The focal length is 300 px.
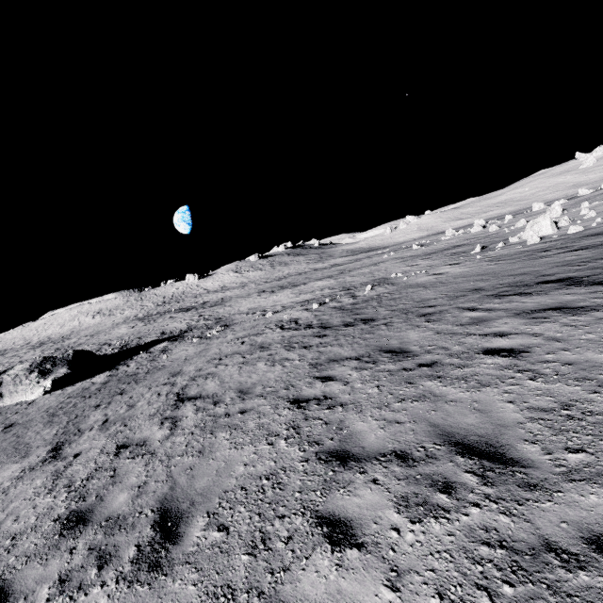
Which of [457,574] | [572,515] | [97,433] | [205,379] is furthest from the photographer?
[205,379]

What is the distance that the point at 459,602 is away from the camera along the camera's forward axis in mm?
2293

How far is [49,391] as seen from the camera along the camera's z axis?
16.7m

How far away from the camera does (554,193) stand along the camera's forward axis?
231 ft

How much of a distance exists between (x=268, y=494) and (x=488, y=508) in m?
2.54

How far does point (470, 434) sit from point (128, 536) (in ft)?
15.5

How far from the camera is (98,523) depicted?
4.41 m

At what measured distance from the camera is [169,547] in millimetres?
3592

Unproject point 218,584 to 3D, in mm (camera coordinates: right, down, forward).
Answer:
(-821, 2788, 2969)

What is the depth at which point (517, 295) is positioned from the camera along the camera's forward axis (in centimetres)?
935

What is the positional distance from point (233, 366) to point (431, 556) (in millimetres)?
8812

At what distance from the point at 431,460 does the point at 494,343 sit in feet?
12.8

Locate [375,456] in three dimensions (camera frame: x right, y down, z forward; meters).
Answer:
(1.01, 2.12, 4.12)

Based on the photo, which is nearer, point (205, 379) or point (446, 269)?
point (205, 379)

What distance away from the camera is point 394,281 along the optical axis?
63.8ft

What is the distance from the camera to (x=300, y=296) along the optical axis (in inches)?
1042

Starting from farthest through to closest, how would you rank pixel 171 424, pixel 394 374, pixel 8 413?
pixel 8 413
pixel 171 424
pixel 394 374

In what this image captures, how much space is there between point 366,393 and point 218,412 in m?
3.56

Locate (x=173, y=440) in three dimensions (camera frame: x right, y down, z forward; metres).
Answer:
(-2.69, 2.93, 6.36)

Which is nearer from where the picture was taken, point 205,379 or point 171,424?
point 171,424

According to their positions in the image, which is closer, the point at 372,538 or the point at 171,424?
the point at 372,538

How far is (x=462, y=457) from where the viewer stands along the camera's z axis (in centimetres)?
367

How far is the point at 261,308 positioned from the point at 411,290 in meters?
14.7
